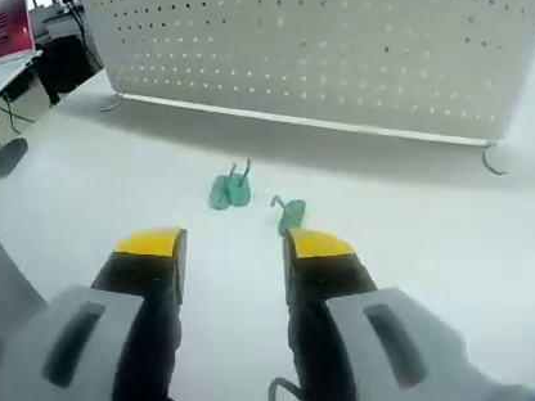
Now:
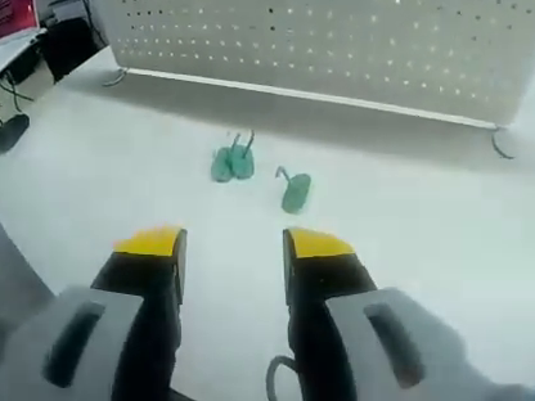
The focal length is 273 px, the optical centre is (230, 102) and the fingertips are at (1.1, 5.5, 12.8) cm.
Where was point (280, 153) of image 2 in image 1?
[275, 181]
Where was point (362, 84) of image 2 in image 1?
[355, 108]
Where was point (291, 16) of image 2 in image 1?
[284, 43]
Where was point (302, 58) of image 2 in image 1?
[296, 85]
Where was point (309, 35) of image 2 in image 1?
[302, 62]
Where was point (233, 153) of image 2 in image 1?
[230, 181]
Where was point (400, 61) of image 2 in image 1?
[392, 85]
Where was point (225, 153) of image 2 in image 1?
[223, 181]
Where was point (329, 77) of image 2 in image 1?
[322, 103]
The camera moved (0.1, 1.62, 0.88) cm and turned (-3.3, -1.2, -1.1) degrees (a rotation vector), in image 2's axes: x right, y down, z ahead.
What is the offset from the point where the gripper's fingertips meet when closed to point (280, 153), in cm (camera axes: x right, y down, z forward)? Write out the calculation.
In image 1: (275, 181)
Lens distortion: too large to triangulate
Estimated depth ≈ 30.7 cm
Right of the camera = (x − centre x) × depth / focal length = (280 − 230) × 30.7 / 273 = 5.6 cm
Down from the camera = (y − centre y) × depth / focal length = (153 − 102) × 30.7 / 273 = 5.7 cm
From the fingertips = (right, down, depth) − fingertips = (5.6, 5.7, 30.7) − (1.1, 5.5, 12.8) = (4.5, 0.2, 17.9) cm
Is that point where the fingertips would close? no
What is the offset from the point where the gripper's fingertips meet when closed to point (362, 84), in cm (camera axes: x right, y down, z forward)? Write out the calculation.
In image 1: (355, 108)
Lens distortion: too large to triangulate
Estimated depth ≈ 32.6 cm
Right of the camera ≈ 17.1 cm
Down from the camera ≈ -2.4 cm
From the fingertips = (right, down, depth) − fingertips = (17.1, -2.4, 32.6) − (1.1, 5.5, 12.8) = (16.0, -7.9, 19.8) cm
Is that point where the fingertips would close? no
